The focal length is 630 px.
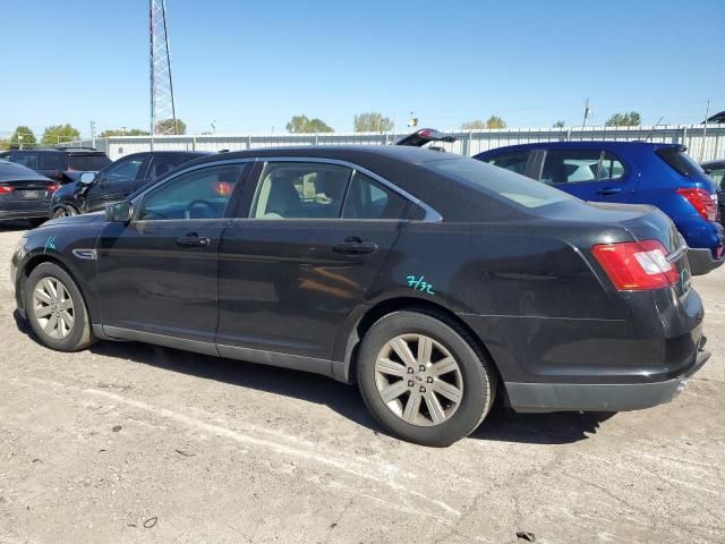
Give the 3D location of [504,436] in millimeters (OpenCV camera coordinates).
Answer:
(820, 950, 3604)

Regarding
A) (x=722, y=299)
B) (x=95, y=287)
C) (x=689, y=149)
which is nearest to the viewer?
(x=95, y=287)

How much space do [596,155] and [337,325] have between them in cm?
459

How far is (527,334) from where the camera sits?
3119 millimetres

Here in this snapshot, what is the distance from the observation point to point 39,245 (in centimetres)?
505

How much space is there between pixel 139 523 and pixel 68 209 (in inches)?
384

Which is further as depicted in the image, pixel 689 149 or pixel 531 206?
pixel 689 149

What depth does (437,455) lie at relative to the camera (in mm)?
3381

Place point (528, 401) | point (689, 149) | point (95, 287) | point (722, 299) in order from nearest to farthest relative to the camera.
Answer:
1. point (528, 401)
2. point (95, 287)
3. point (722, 299)
4. point (689, 149)

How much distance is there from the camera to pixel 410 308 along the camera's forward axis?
3.43 meters

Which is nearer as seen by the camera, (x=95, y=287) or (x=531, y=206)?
(x=531, y=206)

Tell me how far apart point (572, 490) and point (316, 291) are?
1.72 meters

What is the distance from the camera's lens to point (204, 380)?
453cm

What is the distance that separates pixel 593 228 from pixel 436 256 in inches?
31.0

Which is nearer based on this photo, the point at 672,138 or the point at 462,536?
the point at 462,536

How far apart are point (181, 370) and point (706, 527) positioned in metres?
3.54

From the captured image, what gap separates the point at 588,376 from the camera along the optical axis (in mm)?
3062

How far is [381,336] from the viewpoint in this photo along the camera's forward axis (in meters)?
3.48

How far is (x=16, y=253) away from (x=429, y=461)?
405cm

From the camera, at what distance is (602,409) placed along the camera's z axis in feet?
10.2

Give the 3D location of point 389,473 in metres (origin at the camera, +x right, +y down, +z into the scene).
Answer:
(0.14, 1.03, 3.20)

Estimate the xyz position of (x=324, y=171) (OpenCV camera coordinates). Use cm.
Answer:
(-24, -62, 387)

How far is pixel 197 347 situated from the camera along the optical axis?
425cm
